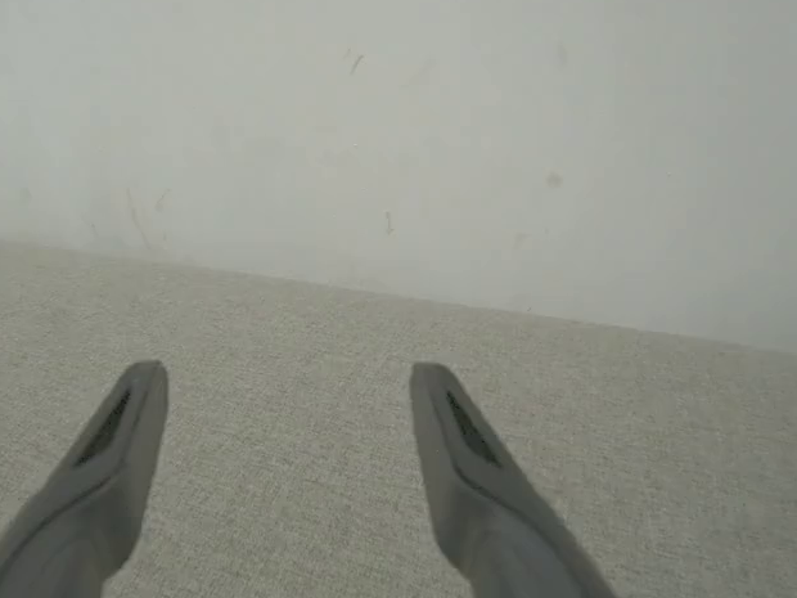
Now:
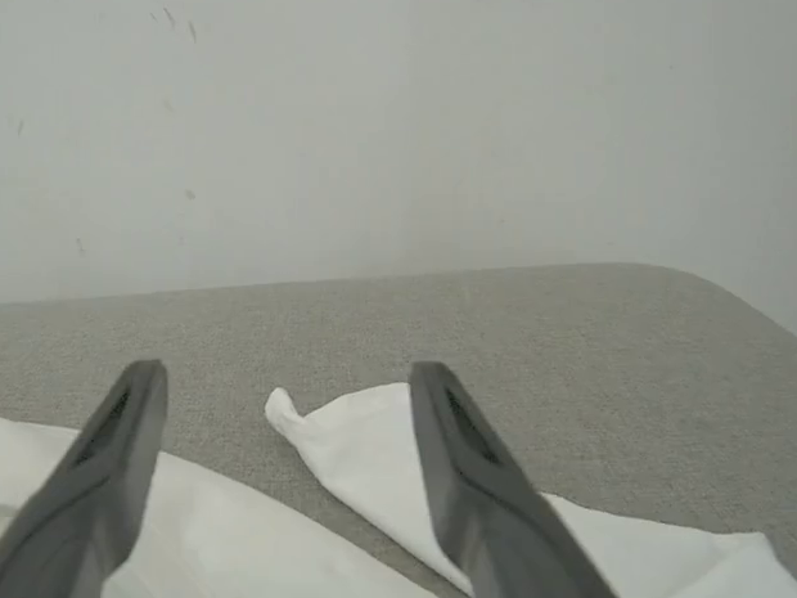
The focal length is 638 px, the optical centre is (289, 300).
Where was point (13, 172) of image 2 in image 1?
[331, 118]
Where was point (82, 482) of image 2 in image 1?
on the gripper
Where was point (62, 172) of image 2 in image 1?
[390, 127]
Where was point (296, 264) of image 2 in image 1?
[676, 301]
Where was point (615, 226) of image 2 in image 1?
out of view
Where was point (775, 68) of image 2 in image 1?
out of view
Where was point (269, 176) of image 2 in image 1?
[679, 174]
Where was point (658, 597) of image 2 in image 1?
out of view
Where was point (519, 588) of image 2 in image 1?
on the gripper
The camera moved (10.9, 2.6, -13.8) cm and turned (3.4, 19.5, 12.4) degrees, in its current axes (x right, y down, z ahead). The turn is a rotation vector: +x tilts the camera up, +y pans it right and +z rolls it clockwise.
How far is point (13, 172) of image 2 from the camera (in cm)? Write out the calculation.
In image 1: (331, 118)
Lens distortion: small
Without the rotation = (331, 118) rotated by (-3.4, -19.5, -12.4) degrees = (74, 170)
Disparity in x = 74 - 13 = 61 px
Pixels from centre = 74 - 289 = -215 px
Depth = (focal length * move right - pixels from centre * move ahead) / disparity = (638 * 10.9 - (-215) * (-13.8)) / 61 = (6954.2 - 2967) / 61 = 3987.2 / 61 = 65.4 cm
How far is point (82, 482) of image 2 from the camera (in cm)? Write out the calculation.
In image 1: it moves with the camera, so can't triangulate
Depth ~ 8.3 cm
